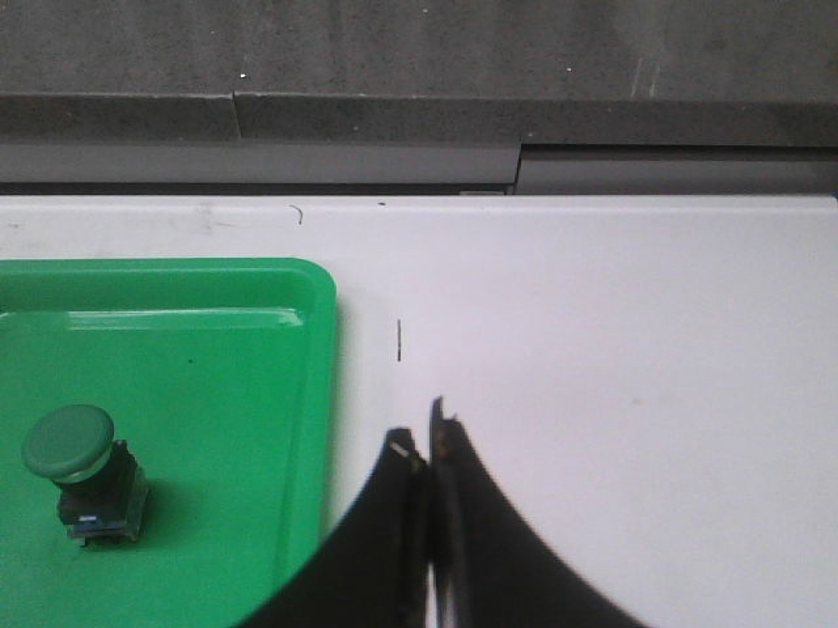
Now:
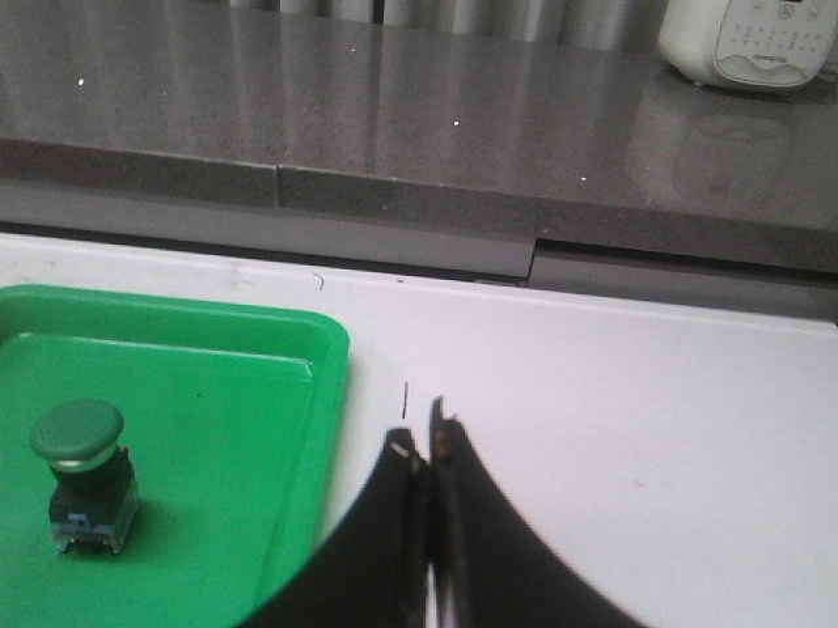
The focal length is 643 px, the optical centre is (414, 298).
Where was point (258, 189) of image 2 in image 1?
[217, 122]
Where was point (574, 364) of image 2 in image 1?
[568, 278]
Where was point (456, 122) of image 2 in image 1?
[425, 9]
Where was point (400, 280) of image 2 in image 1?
[381, 203]
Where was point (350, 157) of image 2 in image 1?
[311, 73]
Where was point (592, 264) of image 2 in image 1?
[582, 163]
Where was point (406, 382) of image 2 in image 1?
[399, 320]
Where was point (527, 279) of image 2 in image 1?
[514, 185]
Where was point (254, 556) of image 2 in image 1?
[268, 526]
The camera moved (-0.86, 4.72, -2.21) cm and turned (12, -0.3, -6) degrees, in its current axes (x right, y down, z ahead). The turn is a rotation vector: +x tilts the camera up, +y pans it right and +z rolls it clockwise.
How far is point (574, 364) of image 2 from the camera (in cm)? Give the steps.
Match in image 1: (568, 278)
Lens distortion: small
With the camera's turn undone = (568, 278) rotated by (-12, 0.3, 6) degrees = (569, 431)
Disparity in y = 431 - 364 = 67 px
Pixels from centre = 431 - 298 = 133 px
Depth = (focal length * move down - pixels from centre * move ahead) / disparity = (643 * 4.72 - 133 * (-2.21)) / 67 = (3034.96 - (-293.93)) / 67 = 3328.89 / 67 = 49.7 cm
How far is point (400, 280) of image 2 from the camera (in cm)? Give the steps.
Match in image 1: (381, 203)
Lens distortion: small
With the camera's turn undone = (381, 203) rotated by (-12, 0.3, 6) degrees = (388, 335)
Disparity in y = 335 - 280 = 55 px
Pixels from centre = 335 - 298 = 37 px
Depth = (focal length * move down - pixels from centre * move ahead) / disparity = (643 * 4.72 - 37 * (-2.21)) / 55 = (3034.96 - (-81.77)) / 55 = 3116.73 / 55 = 56.7 cm
